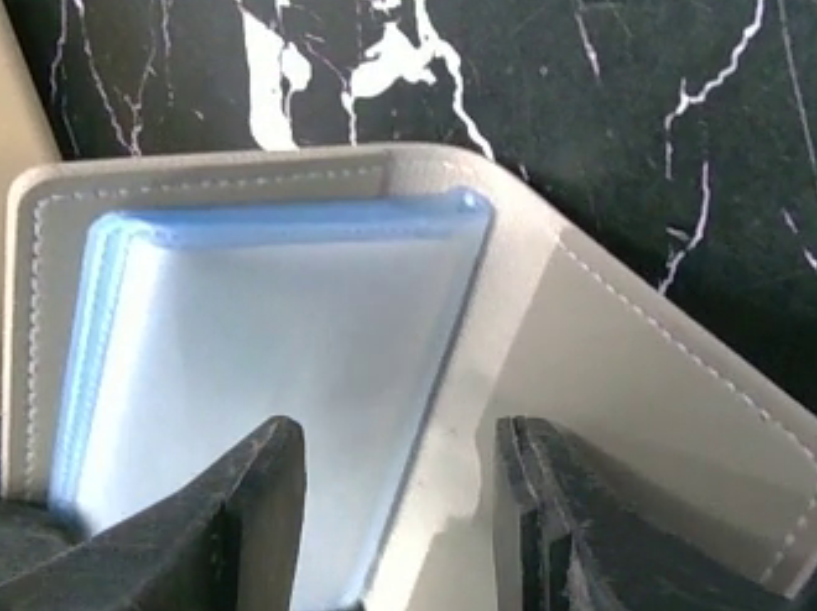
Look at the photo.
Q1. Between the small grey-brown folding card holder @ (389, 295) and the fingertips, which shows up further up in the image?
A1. The small grey-brown folding card holder @ (389, 295).

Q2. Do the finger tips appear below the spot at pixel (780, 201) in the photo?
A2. Yes.

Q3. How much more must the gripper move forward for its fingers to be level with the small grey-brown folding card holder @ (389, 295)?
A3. 0.7 inches.

